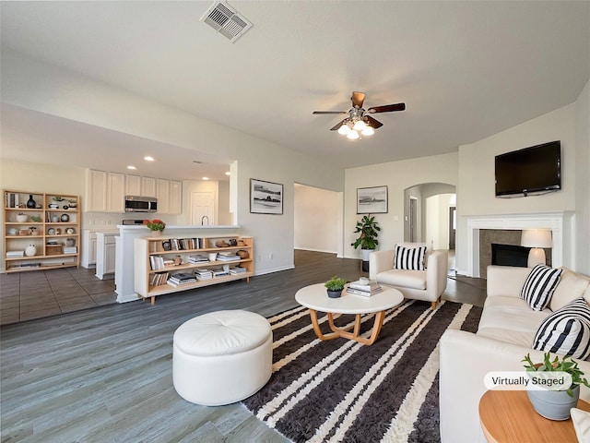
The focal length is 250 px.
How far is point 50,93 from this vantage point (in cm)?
279

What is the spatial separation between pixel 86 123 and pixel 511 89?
5171 mm

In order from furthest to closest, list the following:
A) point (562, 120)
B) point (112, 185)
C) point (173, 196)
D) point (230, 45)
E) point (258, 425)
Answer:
point (173, 196)
point (112, 185)
point (562, 120)
point (230, 45)
point (258, 425)

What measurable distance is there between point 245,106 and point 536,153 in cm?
448

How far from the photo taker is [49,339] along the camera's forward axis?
2389mm

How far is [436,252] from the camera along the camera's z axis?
3.41 metres

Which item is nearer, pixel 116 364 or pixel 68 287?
pixel 116 364

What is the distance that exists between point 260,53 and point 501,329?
10.2 feet

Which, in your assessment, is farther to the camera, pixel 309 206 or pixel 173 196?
pixel 309 206

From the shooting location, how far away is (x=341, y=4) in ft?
6.37

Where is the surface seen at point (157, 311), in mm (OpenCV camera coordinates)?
(-1714, 1118, 3168)

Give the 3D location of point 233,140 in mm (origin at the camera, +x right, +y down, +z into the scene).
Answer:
(-1121, -1475, 4660)

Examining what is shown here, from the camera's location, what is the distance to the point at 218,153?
14.5ft

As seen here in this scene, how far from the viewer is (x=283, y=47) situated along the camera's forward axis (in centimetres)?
243

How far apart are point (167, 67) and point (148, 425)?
3157mm

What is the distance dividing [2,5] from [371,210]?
718cm

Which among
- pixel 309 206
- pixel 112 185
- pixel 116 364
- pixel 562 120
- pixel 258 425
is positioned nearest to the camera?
pixel 258 425

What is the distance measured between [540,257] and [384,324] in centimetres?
285

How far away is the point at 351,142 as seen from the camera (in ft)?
17.3

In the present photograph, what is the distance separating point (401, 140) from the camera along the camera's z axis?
16.9ft

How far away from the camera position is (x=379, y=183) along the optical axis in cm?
729

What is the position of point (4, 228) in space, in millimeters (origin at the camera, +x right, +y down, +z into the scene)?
(-6025, 143, 5277)

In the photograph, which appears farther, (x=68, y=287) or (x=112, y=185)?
(x=112, y=185)
